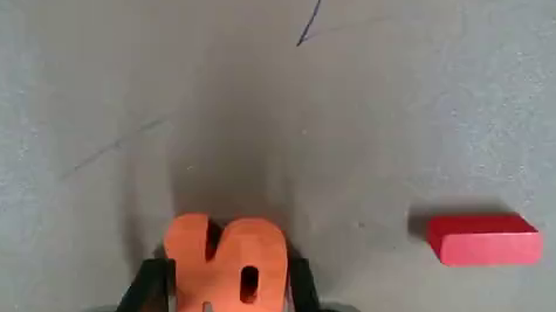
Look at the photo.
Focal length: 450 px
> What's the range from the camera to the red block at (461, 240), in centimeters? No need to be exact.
14 centimeters
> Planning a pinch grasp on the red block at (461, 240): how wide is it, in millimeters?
16 millimeters
